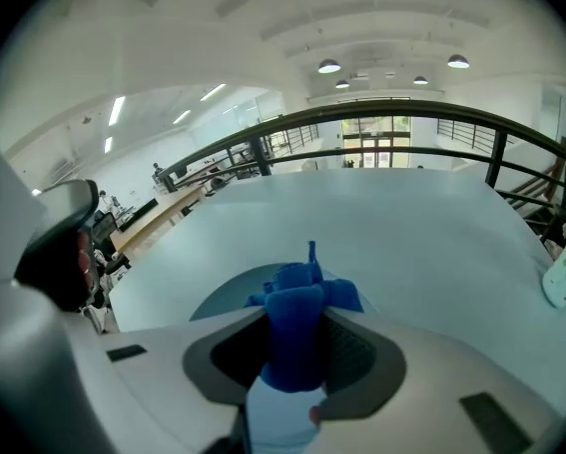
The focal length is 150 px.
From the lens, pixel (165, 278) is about 30.4 cm away.
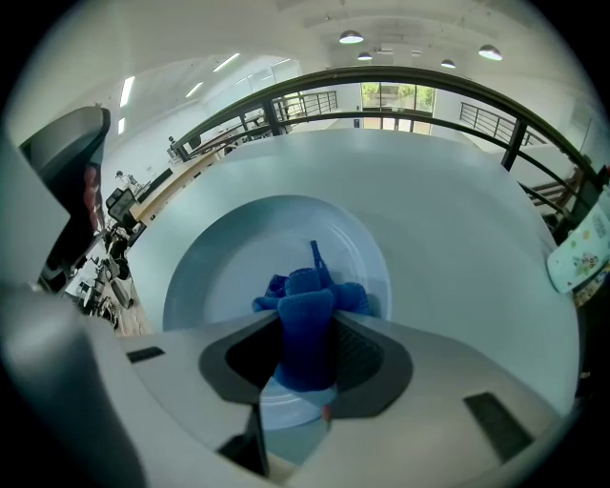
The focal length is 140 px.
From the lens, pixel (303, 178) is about 28.3 cm away.
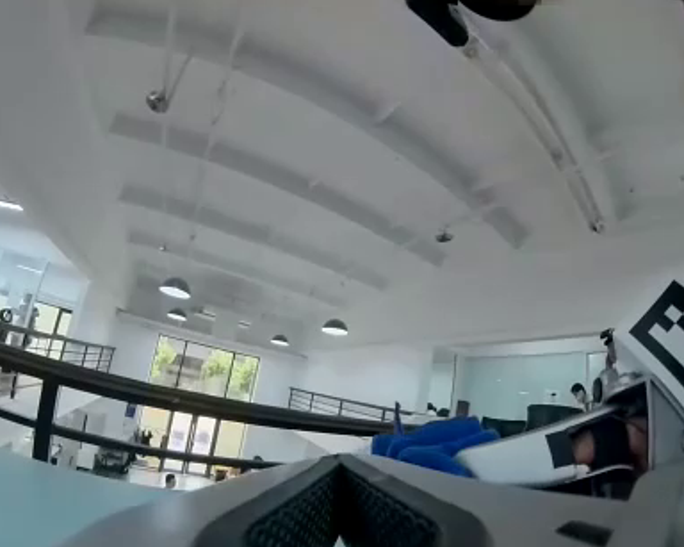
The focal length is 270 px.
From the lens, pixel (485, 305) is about 444.4 cm away.
